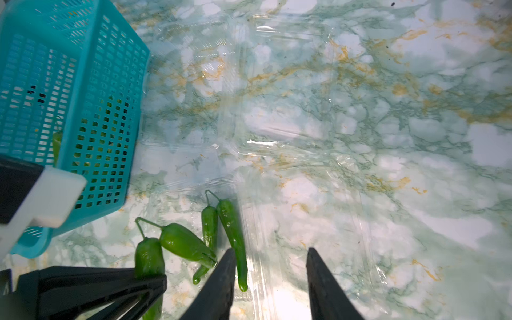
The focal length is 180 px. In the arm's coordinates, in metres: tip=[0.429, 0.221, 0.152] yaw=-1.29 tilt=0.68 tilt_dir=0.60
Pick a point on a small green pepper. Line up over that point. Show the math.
Small green pepper: pixel (226, 212)
Where the gripper would land: (292, 220)
Gap right in the image ≈ -0.082 m
Gap up in the image ≈ 0.008 m
Image right, in the arm's axes = (cos(yaw), sin(yaw)) = (cos(-1.29), sin(-1.29)) = (0.277, -0.961)
Image up, in the arm's axes = (-sin(yaw), cos(yaw)) = (0.961, 0.277)
Move = gap right × image right + gap up × image up = -0.082 × (0.277, -0.961) + 0.008 × (0.961, 0.277) = (-0.015, 0.081) m
New position = tip + move = (0.429, 0.221) + (-0.015, 0.081) = (0.414, 0.302) m
Distance to move = √((-0.015)² + 0.081²) = 0.082 m
Lined up already (within 0.02 m)? 0.082 ≥ 0.02, so no
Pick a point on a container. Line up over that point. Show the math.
Container: pixel (175, 204)
Where the gripper would land: (292, 220)
Gap right in the image ≈ -0.178 m
Gap up in the image ≈ 0.014 m
Image right, in the arm's axes = (cos(yaw), sin(yaw)) = (cos(-1.29), sin(-1.29)) = (0.277, -0.961)
Image up, in the arm's axes = (-sin(yaw), cos(yaw)) = (0.961, 0.277)
Move = gap right × image right + gap up × image up = -0.178 × (0.277, -0.961) + 0.014 × (0.961, 0.277) = (-0.036, 0.175) m
New position = tip + move = (0.429, 0.221) + (-0.036, 0.175) = (0.393, 0.396) m
Distance to move = √((-0.036)² + 0.175²) = 0.179 m
Lined up already (within 0.02 m)? 0.179 ≥ 0.02, so no
